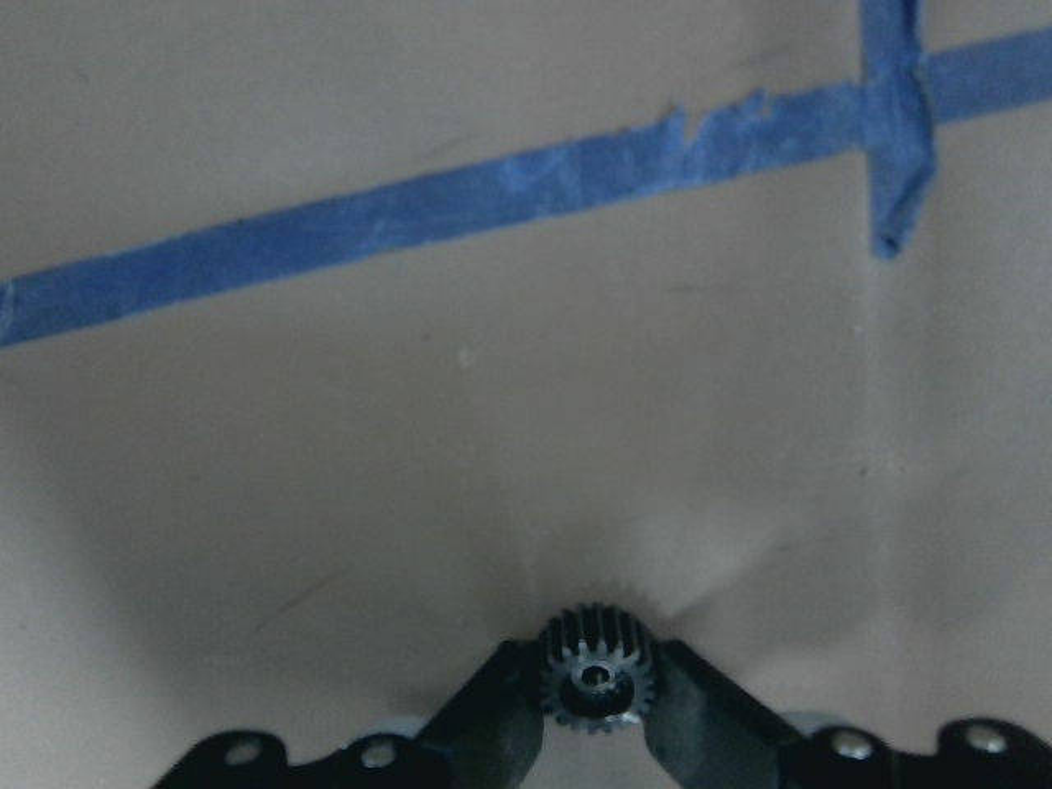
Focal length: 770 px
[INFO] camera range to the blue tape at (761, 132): 11.0 centimeters
